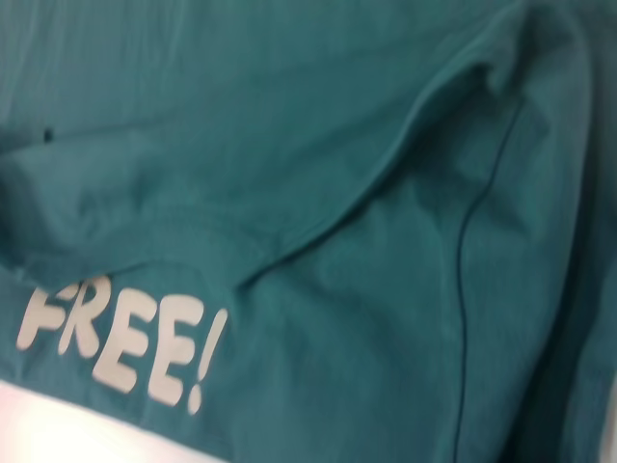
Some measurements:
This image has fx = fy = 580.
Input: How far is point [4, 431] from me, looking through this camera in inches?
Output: 16.7 inches
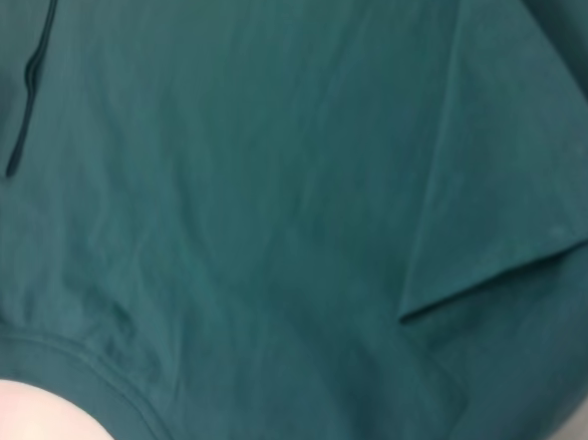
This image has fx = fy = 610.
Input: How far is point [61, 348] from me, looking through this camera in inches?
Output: 12.3 inches
